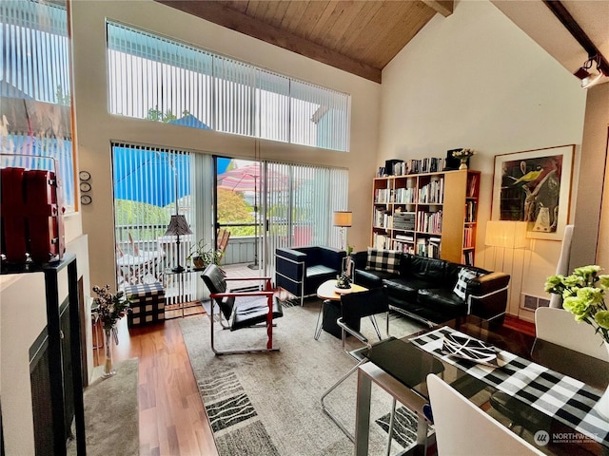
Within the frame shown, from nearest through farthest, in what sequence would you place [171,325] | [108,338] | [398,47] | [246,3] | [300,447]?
1. [300,447]
2. [108,338]
3. [171,325]
4. [246,3]
5. [398,47]

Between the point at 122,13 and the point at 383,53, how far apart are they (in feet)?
13.6

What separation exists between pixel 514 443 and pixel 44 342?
1749mm

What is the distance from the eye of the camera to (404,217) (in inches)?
187

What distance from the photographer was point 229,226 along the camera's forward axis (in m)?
4.54

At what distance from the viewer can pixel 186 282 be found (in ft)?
12.8

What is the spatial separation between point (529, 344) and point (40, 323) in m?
2.34

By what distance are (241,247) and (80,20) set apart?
11.9 feet

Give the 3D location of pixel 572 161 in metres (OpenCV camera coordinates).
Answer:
(3.09, -0.76, 3.16)

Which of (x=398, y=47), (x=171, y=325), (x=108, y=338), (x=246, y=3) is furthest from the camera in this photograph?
(x=398, y=47)

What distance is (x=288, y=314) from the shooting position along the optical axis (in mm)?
3576

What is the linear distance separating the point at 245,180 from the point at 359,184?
229 cm

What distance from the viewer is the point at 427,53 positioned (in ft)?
15.2

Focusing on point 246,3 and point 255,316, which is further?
point 246,3

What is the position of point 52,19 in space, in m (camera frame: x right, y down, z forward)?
(-1.56, -1.29, 1.69)

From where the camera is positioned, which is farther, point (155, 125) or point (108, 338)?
point (155, 125)

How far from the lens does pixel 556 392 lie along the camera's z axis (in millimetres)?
1064

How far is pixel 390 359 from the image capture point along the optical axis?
129cm

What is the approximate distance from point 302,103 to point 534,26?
11.4ft

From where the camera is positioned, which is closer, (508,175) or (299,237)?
(508,175)

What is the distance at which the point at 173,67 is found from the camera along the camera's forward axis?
3562mm

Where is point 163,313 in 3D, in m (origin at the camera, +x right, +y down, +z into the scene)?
(-1.70, 1.04, 3.29)

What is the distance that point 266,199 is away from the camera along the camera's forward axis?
4.36m
